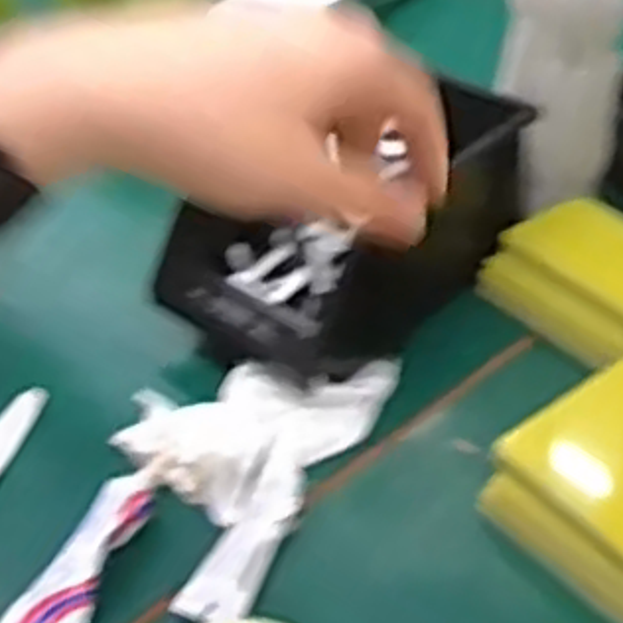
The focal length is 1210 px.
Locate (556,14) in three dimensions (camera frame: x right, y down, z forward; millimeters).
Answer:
(166, -201, 817)

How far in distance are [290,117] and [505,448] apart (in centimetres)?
39.7

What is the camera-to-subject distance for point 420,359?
0.81 metres

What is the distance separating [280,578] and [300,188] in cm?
37.0

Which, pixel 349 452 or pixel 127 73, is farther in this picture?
pixel 349 452

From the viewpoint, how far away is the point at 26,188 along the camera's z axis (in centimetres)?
31.5

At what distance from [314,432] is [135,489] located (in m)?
0.12

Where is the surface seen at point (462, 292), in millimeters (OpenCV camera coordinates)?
(107, -13, 858)

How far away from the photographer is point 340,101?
347 mm

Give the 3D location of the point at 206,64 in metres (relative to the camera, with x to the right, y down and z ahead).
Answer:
(-0.028, -0.066, 0.325)

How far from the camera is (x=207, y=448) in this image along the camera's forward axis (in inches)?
28.59

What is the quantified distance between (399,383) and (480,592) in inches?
6.87

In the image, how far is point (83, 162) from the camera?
12.53 inches

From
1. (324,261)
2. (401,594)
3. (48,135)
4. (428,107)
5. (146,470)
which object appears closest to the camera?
(48,135)

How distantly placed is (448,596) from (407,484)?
0.08 meters

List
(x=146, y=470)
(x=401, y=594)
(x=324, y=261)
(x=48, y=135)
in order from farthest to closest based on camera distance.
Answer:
(x=324, y=261)
(x=146, y=470)
(x=401, y=594)
(x=48, y=135)

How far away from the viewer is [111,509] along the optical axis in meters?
0.69

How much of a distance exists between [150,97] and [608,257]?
530 mm

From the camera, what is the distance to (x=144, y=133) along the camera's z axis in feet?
1.06

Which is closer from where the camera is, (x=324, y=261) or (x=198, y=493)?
(x=198, y=493)

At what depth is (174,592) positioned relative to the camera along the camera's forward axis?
67.9 cm

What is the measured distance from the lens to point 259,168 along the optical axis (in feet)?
1.12

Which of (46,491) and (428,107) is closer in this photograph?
(428,107)
